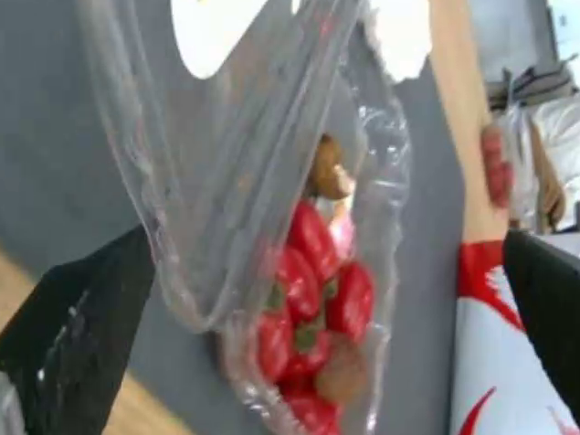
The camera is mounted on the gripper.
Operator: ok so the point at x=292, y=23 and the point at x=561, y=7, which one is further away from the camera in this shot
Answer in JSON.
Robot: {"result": "point at x=561, y=7"}
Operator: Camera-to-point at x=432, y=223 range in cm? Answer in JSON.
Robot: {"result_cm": 43.0}
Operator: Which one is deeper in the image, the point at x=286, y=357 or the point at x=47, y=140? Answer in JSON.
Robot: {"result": "point at x=286, y=357"}
